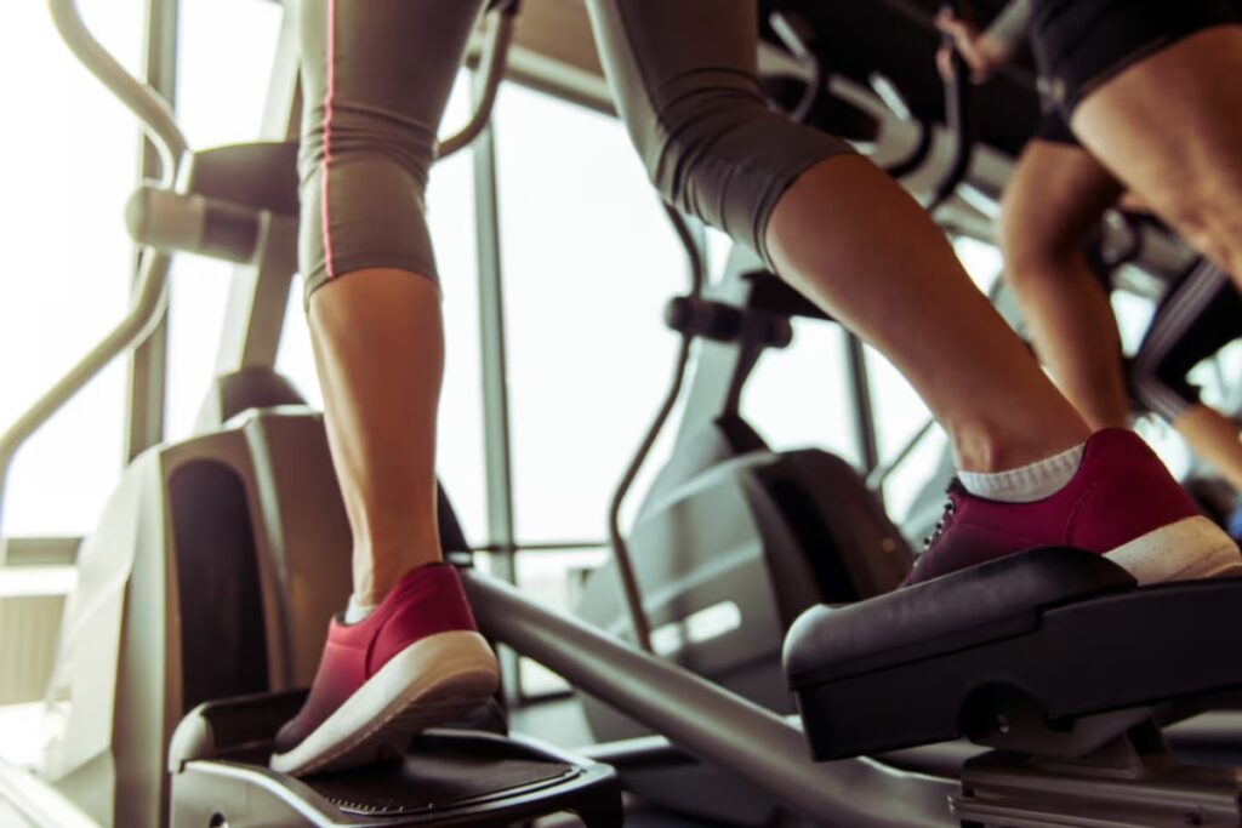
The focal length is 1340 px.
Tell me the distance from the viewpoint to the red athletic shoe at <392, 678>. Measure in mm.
The red athletic shoe at <392, 678> sits about 1019 millimeters away.
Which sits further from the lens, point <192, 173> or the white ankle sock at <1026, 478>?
The more distant is point <192, 173>.
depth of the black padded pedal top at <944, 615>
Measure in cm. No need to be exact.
It's 97 centimeters away.
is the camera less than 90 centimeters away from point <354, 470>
No.
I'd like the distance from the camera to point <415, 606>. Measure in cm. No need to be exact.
The camera is 105 centimeters from point <415, 606>.
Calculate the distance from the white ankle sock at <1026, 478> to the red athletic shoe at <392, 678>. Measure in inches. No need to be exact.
The distance is about 19 inches.
